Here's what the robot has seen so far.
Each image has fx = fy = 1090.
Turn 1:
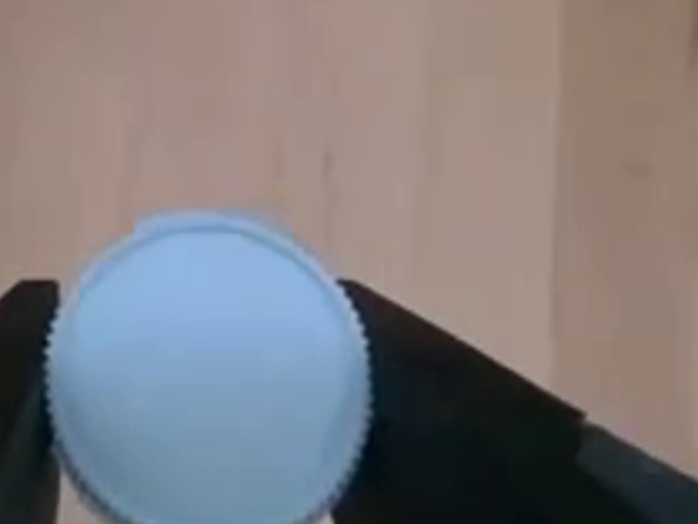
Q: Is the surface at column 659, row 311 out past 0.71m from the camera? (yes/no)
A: no
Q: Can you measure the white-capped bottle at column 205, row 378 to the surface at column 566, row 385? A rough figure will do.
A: 0.29m
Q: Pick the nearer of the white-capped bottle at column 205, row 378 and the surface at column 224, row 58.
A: the white-capped bottle at column 205, row 378
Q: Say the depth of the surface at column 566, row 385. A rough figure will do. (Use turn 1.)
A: 0.37m
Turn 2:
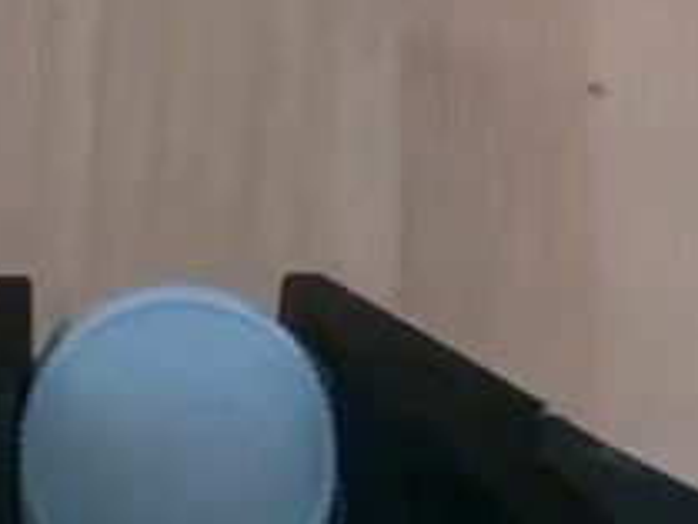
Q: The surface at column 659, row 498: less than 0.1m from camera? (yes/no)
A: yes
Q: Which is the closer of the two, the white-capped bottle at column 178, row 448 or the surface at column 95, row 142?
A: the white-capped bottle at column 178, row 448
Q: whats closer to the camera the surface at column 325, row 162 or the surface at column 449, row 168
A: the surface at column 325, row 162
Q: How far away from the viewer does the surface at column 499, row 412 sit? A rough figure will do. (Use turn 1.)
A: 0.08m
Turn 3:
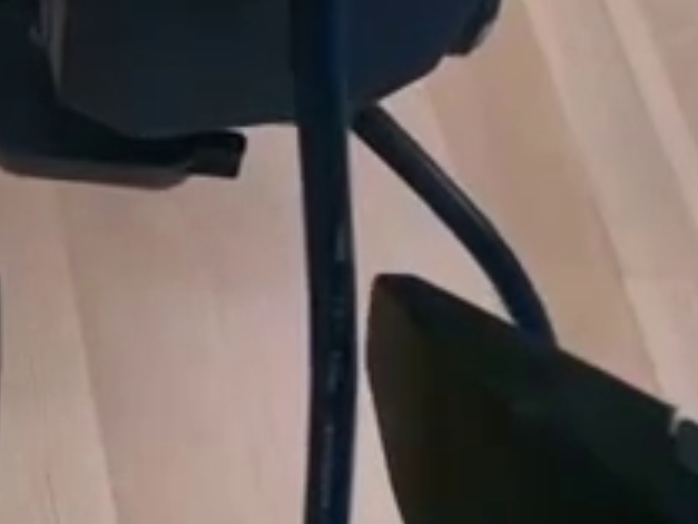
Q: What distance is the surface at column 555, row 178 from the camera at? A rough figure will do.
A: 0.42m
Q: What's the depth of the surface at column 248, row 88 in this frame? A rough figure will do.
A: 0.16m
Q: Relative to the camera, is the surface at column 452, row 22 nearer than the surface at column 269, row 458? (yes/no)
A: yes
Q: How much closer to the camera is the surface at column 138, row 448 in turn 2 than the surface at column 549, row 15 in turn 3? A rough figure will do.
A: 0.35m
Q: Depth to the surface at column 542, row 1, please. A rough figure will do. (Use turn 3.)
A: 0.44m
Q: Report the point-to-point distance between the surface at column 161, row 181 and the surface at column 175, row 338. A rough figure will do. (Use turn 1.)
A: 0.25m
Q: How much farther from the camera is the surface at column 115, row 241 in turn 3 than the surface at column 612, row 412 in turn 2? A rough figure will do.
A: 0.16m
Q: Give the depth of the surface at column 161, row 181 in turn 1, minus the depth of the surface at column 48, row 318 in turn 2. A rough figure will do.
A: 0.18m
